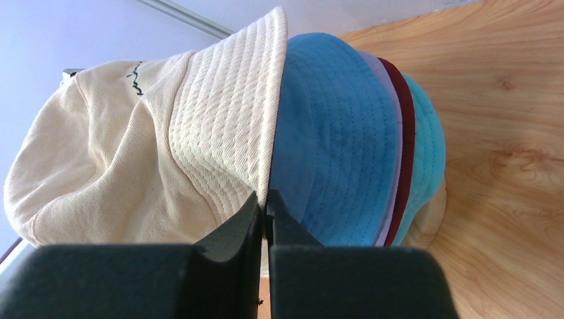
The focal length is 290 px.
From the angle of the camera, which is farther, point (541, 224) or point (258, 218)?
point (541, 224)

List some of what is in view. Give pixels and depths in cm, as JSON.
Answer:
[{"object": "beige hat", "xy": [133, 153], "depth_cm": 16.0}, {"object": "dark red hat", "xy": [407, 133], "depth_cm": 18.3}, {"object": "blue hat", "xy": [339, 146], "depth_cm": 17.7}, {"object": "wooden stand", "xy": [429, 222], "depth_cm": 26.4}, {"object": "teal hat", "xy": [429, 146], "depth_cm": 18.8}]

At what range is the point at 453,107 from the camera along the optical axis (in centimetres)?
29.0

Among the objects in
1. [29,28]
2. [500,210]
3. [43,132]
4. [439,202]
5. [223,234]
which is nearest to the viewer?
[223,234]

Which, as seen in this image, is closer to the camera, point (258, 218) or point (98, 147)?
point (258, 218)

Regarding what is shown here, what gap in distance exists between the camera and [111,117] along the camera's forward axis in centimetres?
18.0

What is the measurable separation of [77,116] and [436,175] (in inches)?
9.68

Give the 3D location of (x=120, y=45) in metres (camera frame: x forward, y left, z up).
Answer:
(0.767, 0.430, 0.303)

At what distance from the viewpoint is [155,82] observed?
17.6 centimetres

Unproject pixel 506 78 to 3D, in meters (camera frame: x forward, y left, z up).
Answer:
(0.252, -0.202, 0.071)

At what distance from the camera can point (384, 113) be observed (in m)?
0.18

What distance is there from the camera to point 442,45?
1.053 feet

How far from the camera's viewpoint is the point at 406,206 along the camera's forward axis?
18.3cm

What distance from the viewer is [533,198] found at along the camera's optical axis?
212mm

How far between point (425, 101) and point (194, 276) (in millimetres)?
216

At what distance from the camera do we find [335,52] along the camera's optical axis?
209 millimetres

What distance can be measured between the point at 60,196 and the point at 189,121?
9.9 cm

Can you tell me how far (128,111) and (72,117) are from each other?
5.0 cm
